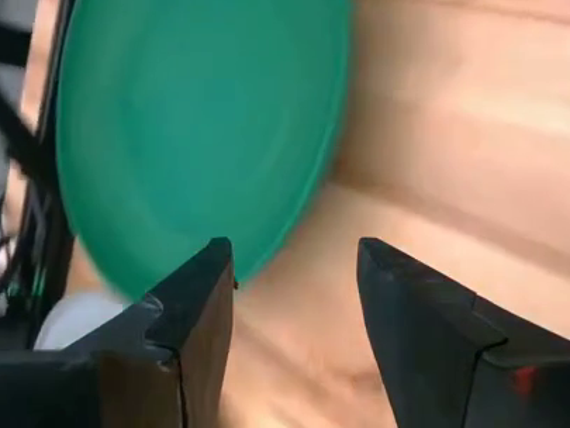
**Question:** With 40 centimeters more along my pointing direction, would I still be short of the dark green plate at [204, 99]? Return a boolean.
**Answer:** false

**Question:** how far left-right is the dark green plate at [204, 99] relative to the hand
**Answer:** About 4.5 centimeters left, I think.

